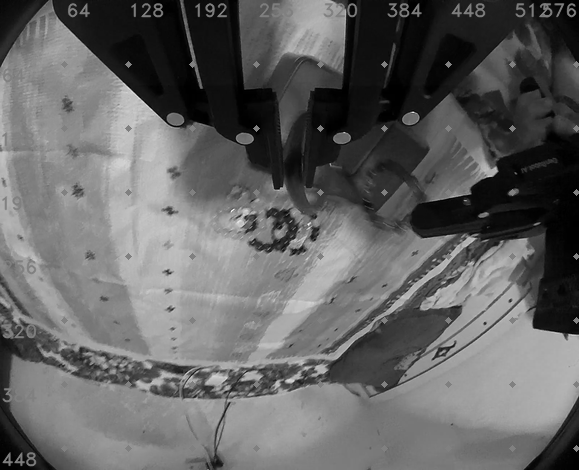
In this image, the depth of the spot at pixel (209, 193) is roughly 9 inches.
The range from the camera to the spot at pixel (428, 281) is 21 inches.
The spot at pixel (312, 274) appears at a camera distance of 15 inches.
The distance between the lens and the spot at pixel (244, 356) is 24 inches.
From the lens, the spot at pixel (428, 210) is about 5 inches away.
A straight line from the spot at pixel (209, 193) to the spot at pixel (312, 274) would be 9 inches long.
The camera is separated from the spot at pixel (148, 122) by 6 inches.
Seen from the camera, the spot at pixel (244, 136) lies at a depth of 3 inches.
